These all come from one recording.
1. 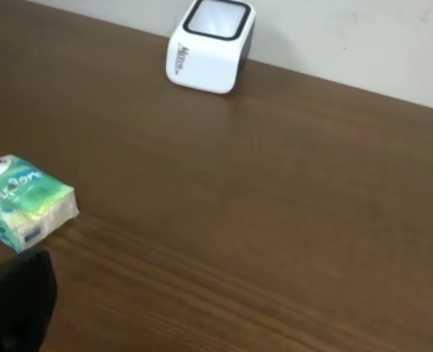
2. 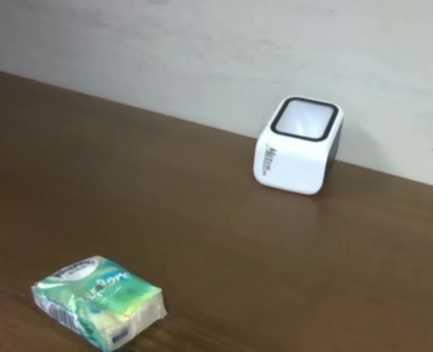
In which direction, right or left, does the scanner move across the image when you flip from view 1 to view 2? right
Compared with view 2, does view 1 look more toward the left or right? right
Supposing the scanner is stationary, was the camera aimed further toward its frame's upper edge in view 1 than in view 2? no
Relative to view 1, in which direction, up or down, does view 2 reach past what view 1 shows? up
